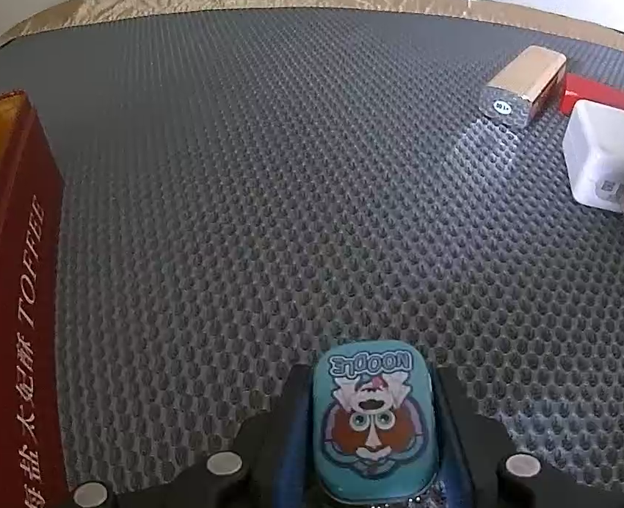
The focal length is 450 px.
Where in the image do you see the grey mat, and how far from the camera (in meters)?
[269, 207], 0.172 meters

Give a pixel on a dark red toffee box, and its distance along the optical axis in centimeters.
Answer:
(2, 324), 10.6 centimeters

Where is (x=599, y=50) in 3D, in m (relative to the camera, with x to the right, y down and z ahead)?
(0.215, -0.159, 0.270)

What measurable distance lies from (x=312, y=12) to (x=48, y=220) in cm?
24.6

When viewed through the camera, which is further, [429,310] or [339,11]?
[339,11]

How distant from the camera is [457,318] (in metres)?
0.134

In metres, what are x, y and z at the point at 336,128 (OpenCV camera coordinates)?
(0.011, -0.058, 0.204)

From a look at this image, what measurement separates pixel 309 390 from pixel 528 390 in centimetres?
6.5

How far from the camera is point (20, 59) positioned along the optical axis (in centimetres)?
31.9

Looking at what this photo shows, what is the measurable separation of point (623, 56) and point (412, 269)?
0.286 metres

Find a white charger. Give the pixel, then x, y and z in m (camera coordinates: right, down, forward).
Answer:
(619, 164), at (0.118, -0.035, 0.143)

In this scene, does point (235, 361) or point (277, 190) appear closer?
point (235, 361)

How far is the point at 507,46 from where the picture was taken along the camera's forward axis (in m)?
0.264

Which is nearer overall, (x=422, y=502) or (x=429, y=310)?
(x=422, y=502)

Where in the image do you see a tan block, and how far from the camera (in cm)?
(526, 87), 19.2 cm

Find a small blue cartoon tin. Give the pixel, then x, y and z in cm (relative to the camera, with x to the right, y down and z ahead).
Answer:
(376, 424), at (1.3, 3.7, 9.3)

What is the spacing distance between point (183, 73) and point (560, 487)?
27.1 cm

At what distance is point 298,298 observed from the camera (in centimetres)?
14.4

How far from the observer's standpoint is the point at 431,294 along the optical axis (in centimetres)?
14.1

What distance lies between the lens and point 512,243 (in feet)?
0.503

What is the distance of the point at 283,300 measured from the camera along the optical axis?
0.146 meters

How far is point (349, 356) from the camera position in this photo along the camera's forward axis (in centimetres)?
10.6

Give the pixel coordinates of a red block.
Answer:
(606, 97)
